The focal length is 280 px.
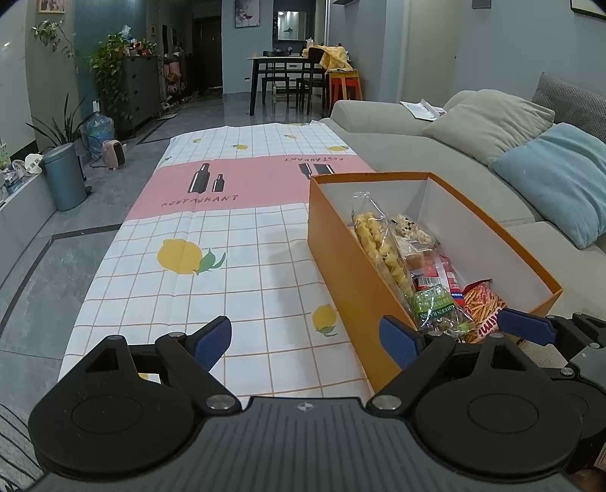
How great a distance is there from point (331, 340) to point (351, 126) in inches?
39.04

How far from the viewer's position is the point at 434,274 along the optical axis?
32.5cm

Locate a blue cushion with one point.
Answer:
[556, 178]

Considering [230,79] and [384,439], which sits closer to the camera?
[384,439]

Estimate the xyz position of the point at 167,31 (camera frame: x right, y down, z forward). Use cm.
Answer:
(-233.2, -381.8, 322.6)

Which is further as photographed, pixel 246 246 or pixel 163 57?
pixel 163 57

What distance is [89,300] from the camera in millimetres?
315

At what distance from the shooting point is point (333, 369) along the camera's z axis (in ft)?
0.871

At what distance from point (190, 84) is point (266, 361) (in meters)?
5.512

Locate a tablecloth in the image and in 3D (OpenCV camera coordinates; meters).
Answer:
(227, 235), at (-0.122, -0.033, 0.436)

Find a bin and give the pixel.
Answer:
[64,175]

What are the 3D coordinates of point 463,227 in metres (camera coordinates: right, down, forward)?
(0.216, -0.038, 0.342)

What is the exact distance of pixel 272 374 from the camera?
0.260 m

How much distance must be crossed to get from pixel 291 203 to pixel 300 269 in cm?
18.1

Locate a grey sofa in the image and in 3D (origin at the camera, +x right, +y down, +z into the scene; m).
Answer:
(435, 158), at (0.402, -0.299, 0.770)

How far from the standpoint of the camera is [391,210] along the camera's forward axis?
1.390ft

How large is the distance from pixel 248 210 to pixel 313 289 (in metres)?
0.222

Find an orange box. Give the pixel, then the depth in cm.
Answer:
(343, 262), 28.4 cm

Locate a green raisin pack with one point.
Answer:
(435, 308)

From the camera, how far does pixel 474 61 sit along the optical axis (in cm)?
112.9

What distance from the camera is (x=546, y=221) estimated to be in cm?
51.3

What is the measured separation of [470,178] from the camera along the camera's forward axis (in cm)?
66.7
